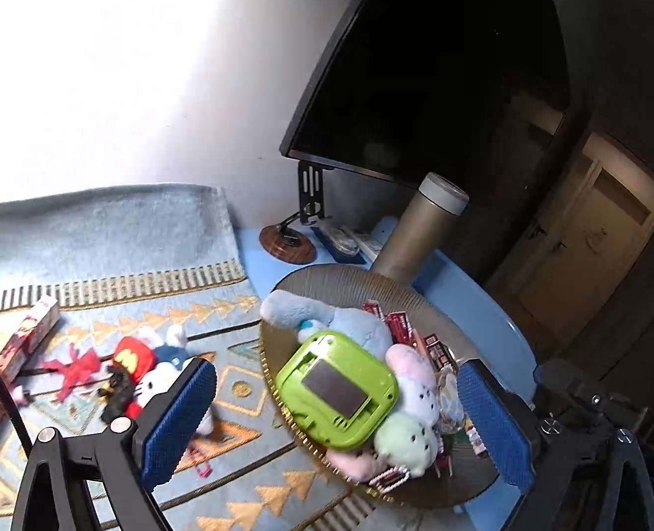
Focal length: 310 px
**Question:** Depth estimate for the surface at <513, 52>, please.
**Answer:** The depth of the surface at <513, 52> is 34.6 centimeters.

**Question:** Which is closer to the camera if you compare the surface at <567, 297> and the surface at <134, 258>?
**Answer:** Of the surface at <567, 297> and the surface at <134, 258>, the camera is closer to the surface at <134, 258>.

**Question:** Estimate the camera's range to the surface at <324, 410>.
**Answer:** Looking through the camera, the surface at <324, 410> is about 16.7 centimeters away.

**Question:** I'd like the distance from the camera to the surface at <374, 131>.
**Answer:** In camera coordinates, the surface at <374, 131> has a depth of 31.9 centimeters.

**Question:** How much distance separates the camera from the surface at <86, 328>?
**Answer:** The camera sees the surface at <86, 328> at a depth of 20.4 centimeters.

**Question:** At what distance from the camera does the surface at <151, 432> appear?
**Answer:** The distance between the lens and the surface at <151, 432> is 6.1 centimeters.

**Question:** Give an estimate of the distance between the surface at <567, 297> and the surface at <151, 432>.
**Answer:** The direct distance between the surface at <567, 297> and the surface at <151, 432> works out to 375.1 centimeters.

